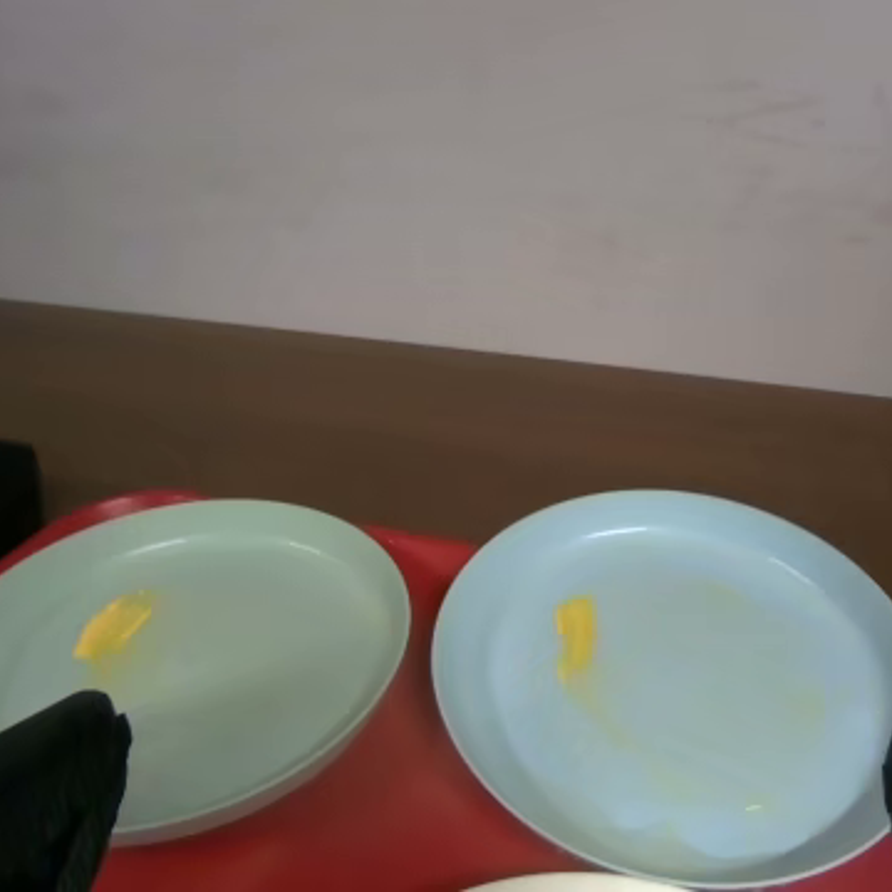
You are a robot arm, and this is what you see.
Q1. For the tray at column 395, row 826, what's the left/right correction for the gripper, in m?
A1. 0.036 left

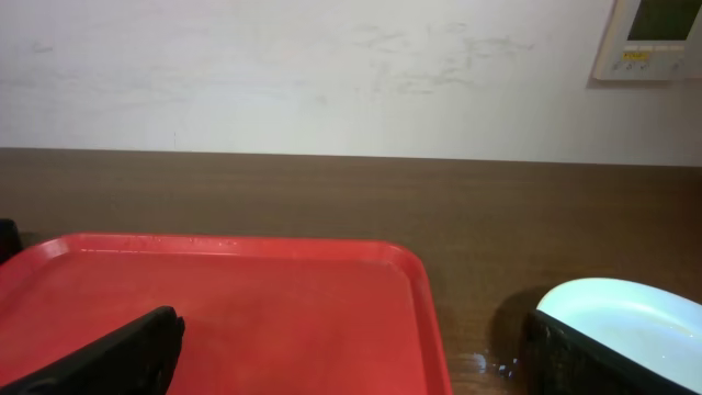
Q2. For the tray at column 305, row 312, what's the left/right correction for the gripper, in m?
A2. 0.038 left

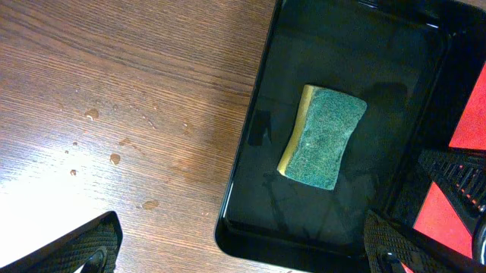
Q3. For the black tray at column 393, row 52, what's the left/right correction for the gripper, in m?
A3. 0.152 right

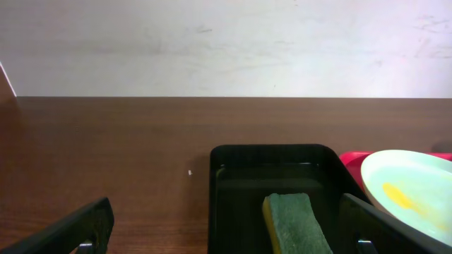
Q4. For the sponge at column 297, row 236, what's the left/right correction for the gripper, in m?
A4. 0.074 right

